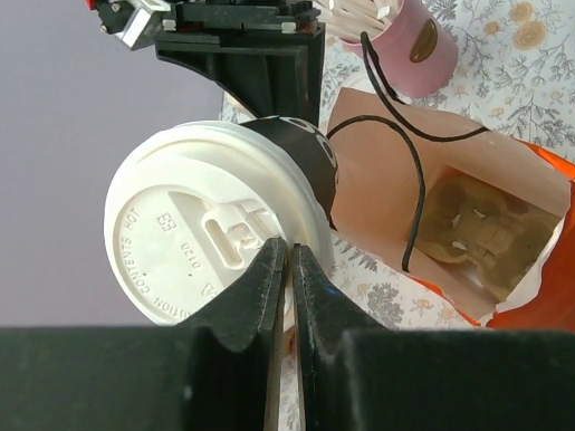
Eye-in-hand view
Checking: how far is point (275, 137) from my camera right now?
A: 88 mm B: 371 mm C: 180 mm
C
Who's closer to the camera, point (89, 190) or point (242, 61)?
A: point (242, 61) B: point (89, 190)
A
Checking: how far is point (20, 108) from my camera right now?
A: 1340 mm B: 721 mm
B
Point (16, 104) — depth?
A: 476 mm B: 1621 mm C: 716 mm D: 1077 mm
C
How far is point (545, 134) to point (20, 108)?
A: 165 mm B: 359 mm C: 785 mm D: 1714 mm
C
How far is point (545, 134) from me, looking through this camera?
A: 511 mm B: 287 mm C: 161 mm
A
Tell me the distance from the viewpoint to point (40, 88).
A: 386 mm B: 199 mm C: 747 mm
C
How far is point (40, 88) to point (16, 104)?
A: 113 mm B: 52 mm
B
